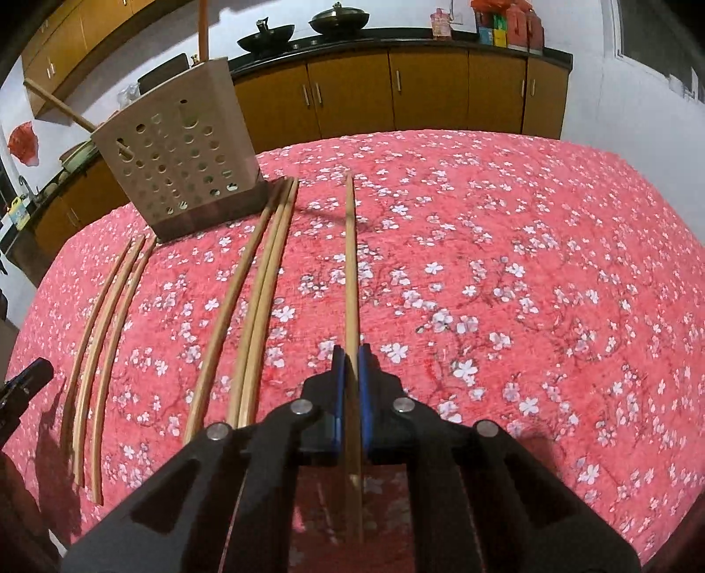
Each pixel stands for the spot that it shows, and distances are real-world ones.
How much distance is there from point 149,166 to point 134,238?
0.455ft

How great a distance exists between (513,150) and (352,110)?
109.8cm

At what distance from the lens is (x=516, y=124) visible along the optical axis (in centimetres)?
115.8

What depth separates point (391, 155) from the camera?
26.7 cm

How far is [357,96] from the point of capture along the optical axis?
105.2cm

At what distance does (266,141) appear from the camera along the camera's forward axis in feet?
3.836

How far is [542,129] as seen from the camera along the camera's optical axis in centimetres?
115.9

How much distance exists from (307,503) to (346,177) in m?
0.252

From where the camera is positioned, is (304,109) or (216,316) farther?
(304,109)

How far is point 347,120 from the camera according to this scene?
1.147m

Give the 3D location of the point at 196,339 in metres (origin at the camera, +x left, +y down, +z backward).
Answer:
(0.099, 0.033, -0.150)

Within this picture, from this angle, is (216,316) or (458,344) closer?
(458,344)

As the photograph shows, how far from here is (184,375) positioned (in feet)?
0.442

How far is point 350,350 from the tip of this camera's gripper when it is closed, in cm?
0.6

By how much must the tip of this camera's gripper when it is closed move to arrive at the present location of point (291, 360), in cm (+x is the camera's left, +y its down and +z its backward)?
(3.2, 0.1, -0.6)

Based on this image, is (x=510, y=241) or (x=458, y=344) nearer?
(x=458, y=344)

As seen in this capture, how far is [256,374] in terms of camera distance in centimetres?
12.9

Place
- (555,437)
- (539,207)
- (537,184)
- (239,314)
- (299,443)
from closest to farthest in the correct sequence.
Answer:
(299,443) → (555,437) → (239,314) → (539,207) → (537,184)

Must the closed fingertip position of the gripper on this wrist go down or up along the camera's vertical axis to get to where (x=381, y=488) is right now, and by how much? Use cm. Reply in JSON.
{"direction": "down", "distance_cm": 4.8}

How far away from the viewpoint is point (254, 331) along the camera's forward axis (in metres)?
0.143

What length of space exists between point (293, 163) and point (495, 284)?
250 mm

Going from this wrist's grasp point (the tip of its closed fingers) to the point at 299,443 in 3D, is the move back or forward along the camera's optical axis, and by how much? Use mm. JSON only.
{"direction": "back", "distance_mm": 66}

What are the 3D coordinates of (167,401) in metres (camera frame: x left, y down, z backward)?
(0.110, 0.068, -0.124)

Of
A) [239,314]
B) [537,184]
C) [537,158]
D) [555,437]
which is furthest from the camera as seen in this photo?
[537,158]

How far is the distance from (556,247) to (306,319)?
0.183m

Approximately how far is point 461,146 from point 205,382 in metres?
0.339

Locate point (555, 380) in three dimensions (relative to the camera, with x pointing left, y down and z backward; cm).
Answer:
(-10.4, 4.8, -10.4)
